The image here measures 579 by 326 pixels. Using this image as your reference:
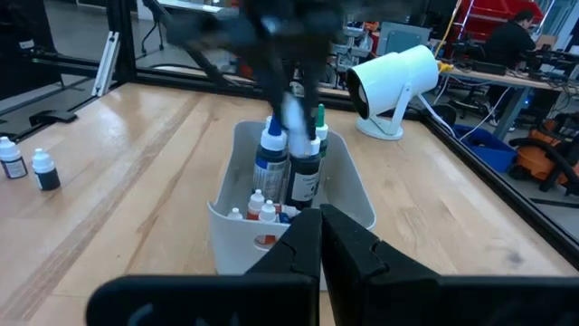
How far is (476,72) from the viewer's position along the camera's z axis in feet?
7.463

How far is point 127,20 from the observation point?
625mm

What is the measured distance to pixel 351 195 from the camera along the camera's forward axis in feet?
1.034

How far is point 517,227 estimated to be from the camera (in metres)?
0.405

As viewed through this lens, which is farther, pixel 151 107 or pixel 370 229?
pixel 151 107

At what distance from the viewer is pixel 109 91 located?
24.01 inches

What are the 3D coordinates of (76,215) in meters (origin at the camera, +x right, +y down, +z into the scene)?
(-0.227, 0.053, 0.307)

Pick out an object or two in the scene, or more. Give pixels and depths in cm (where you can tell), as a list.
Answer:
- bottle (293, 115)
- white cylinder (396, 81): 54.4 cm
- wooden table (118, 181): 36.5 cm
- pale grey tray (233, 233): 22.7 cm

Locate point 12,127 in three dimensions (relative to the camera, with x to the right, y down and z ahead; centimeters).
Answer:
(-189.2, -25.1, 197.6)

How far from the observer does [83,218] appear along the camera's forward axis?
0.304 meters

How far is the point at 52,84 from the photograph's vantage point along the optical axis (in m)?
2.640

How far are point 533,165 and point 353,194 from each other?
2.835 meters

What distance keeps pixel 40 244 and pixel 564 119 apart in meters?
3.205

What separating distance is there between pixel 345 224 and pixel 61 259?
0.946 ft

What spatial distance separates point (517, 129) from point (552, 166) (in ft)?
3.644

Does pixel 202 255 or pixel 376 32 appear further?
pixel 376 32

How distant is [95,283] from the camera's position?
0.801ft

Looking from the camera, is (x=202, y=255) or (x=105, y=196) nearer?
(x=202, y=255)
